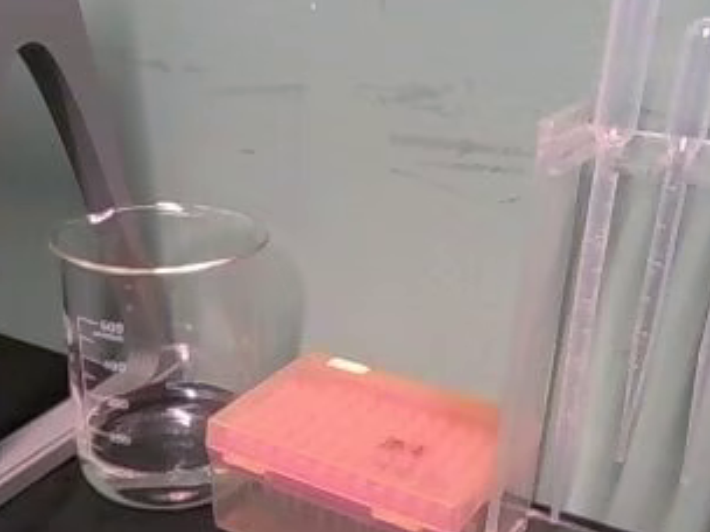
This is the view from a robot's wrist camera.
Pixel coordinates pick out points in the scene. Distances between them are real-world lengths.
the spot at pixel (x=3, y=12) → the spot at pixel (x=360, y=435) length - 21 cm.
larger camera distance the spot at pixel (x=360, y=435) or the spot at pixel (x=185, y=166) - The spot at pixel (x=185, y=166).
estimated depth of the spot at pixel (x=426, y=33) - 38 cm.
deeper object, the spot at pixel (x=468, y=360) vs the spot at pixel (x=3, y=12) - The spot at pixel (x=468, y=360).
